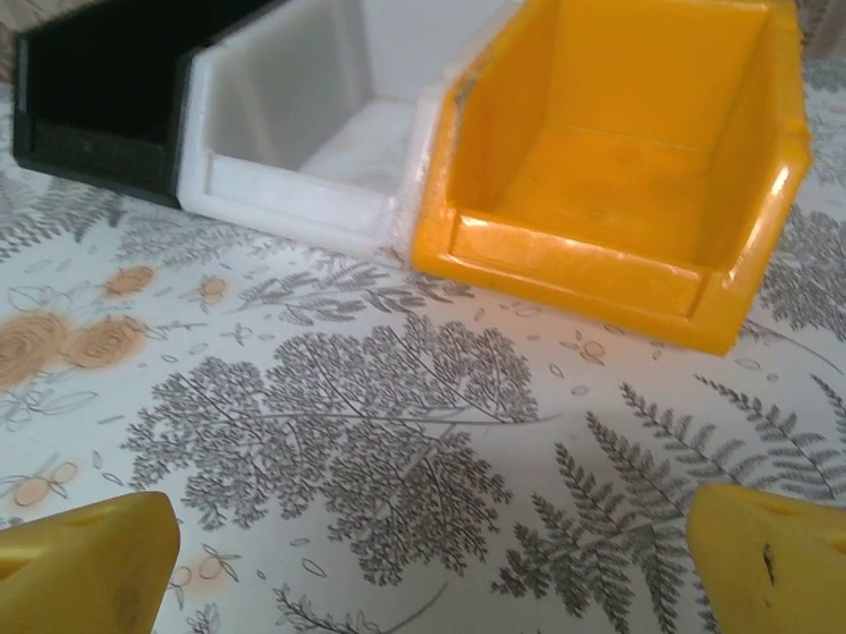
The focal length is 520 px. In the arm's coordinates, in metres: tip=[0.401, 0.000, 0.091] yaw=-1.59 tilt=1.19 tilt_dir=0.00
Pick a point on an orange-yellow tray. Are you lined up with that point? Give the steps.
Orange-yellow tray: pixel (621, 159)
Spot straight below the gripper: (447, 619)
Offset right in the image: about 0.109 m
Offset up in the image: about 0.227 m
Image right, in the arm's axes = (cos(yaw), sin(yaw)) = (cos(-1.59), sin(-1.59)) = (-0.019, -1.000)
Image up, in the arm's axes = (-sin(yaw), cos(yaw)) = (1.000, -0.019)
Move = offset right * image right + offset up * image up = 0.109 * (-0.019, -1.000) + 0.227 * (1.000, -0.019) = (0.225, -0.113) m
New position = tip + move = (0.401, 0.000) + (0.225, -0.113) = (0.626, -0.113) m
Length of the move = sqrt(0.225^2 + (-0.113)^2) = 0.252 m
Lined up (within 0.02 m)? 0.252 >= 0.02, so no
